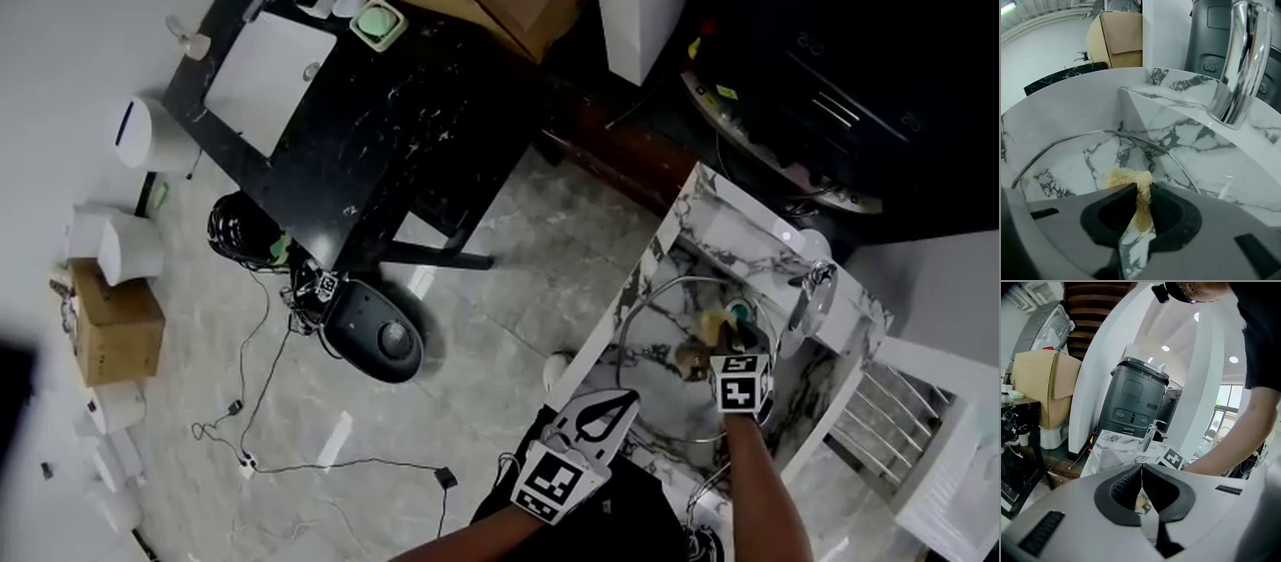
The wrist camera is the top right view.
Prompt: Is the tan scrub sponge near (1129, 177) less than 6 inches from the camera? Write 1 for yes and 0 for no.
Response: 1

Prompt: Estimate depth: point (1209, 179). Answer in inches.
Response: 3.7 inches

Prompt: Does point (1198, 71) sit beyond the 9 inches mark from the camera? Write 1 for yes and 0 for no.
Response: 1

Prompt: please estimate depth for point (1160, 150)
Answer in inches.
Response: 6.1 inches

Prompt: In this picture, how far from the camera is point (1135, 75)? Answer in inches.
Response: 7.3 inches

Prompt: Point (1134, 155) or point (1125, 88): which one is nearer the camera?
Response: point (1125, 88)

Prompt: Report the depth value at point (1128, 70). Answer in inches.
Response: 6.7 inches

